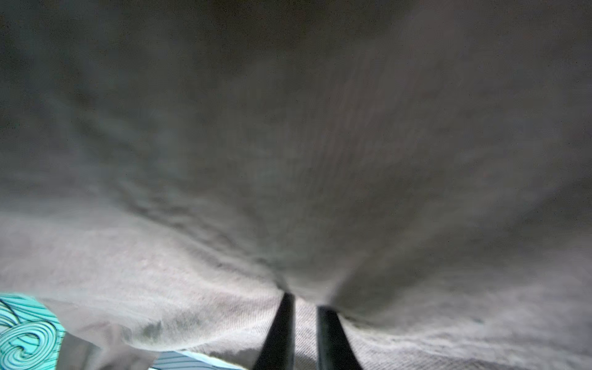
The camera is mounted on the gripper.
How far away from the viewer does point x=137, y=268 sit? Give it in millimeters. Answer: Approx. 91 mm
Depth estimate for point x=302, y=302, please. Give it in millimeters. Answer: Approx. 86 mm
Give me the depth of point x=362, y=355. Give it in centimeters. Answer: Approx. 9.9 cm
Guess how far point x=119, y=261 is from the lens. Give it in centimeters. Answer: Approx. 8.6 cm
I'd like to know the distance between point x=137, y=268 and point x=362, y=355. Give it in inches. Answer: Approx. 4.3 in
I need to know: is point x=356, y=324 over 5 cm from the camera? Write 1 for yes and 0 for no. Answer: 1
